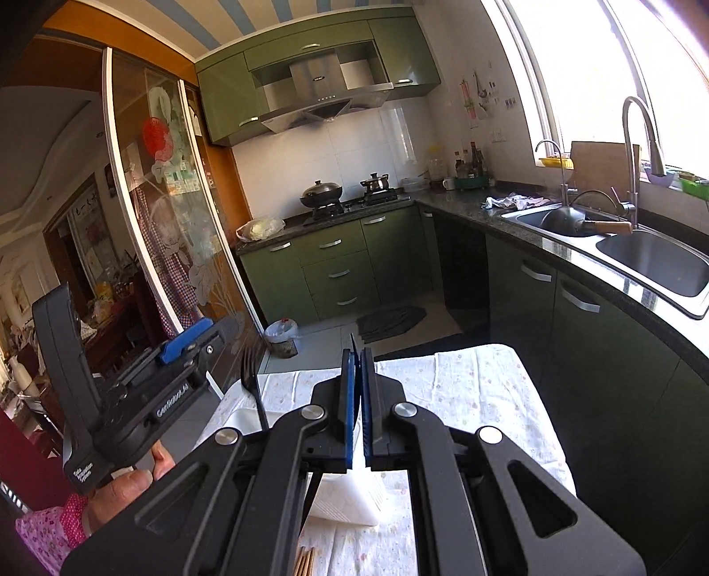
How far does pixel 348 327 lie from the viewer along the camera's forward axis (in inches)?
80.67

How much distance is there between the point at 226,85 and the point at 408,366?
7.129 feet

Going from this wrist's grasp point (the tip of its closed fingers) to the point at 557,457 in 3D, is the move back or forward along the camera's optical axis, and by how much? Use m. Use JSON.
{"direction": "forward", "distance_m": 0.092}

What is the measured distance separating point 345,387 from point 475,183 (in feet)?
6.00

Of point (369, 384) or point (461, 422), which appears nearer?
point (369, 384)

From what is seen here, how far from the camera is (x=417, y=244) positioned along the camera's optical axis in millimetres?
1852

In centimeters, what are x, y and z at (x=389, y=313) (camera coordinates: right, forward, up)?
(28.1, 205.1, -15.5)

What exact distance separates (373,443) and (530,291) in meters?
0.81

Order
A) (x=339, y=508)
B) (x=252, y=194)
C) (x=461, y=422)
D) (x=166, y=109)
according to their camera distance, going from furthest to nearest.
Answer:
(x=252, y=194)
(x=166, y=109)
(x=461, y=422)
(x=339, y=508)

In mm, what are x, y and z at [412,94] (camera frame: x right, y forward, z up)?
(504, 1792, 1647)

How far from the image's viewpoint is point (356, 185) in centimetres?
217.9

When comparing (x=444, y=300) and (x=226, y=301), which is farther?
(x=444, y=300)

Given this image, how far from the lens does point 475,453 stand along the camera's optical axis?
6.3 cm

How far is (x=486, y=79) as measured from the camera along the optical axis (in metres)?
1.11

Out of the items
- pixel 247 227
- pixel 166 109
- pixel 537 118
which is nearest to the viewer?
pixel 537 118

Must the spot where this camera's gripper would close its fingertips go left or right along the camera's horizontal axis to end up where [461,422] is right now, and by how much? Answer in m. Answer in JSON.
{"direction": "right", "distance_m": 0.154}

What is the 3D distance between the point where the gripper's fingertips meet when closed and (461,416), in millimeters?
305

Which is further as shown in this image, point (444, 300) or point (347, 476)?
point (444, 300)

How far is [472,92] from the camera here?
130.9 centimetres

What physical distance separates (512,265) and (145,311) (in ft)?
6.39

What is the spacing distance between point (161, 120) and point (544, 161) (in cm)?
206.5

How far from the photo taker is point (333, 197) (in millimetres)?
1879

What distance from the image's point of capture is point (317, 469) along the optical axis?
66 mm

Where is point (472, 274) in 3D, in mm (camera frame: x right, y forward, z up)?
(546, 1159, 84)

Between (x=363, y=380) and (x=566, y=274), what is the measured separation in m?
0.65

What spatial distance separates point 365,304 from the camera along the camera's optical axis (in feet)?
6.68

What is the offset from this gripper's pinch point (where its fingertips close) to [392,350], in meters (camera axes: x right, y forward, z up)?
(0.249, 1.532, -0.322)
